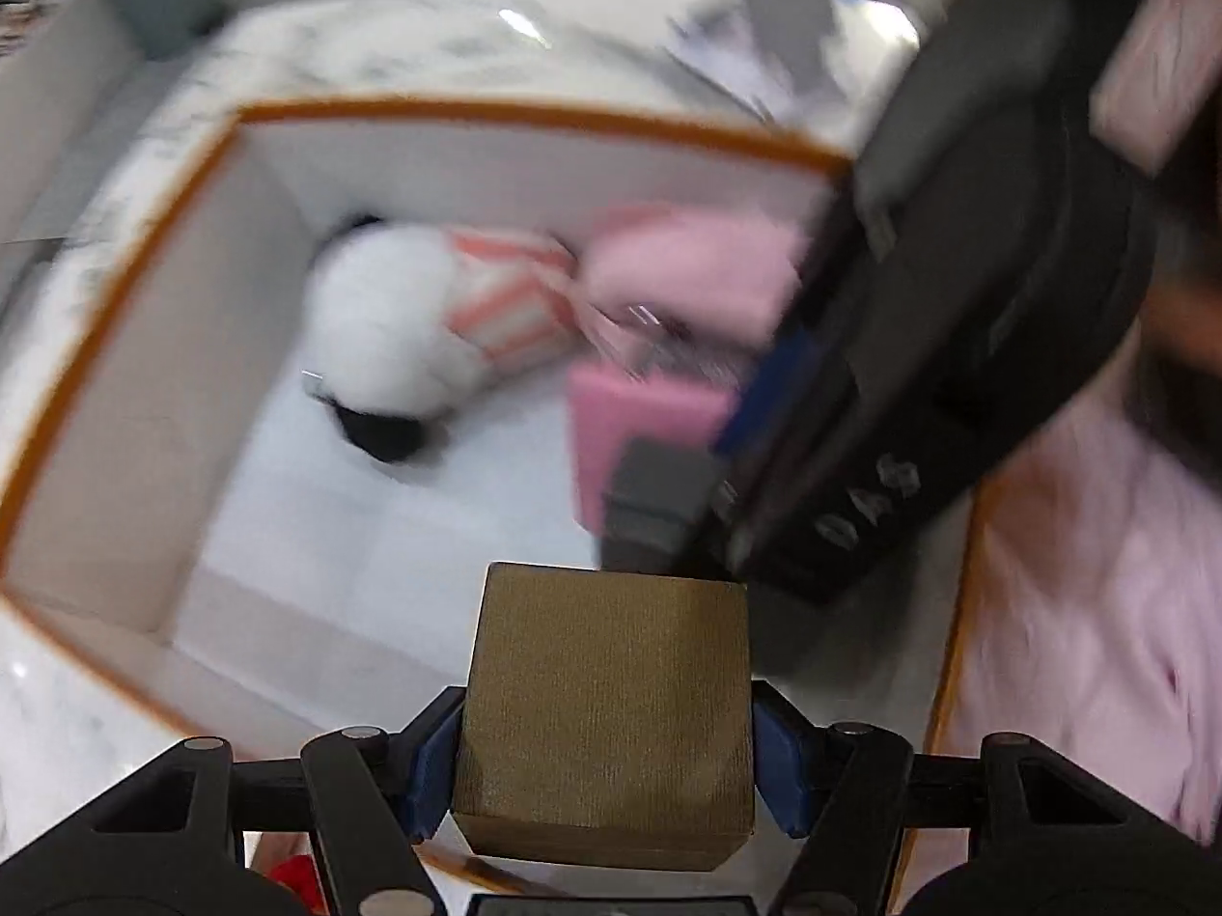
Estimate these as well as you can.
Find the true width of the wooden block. Round it.
5 centimeters

Find the distance between the wooden block and the camera. Round it.
12 centimeters

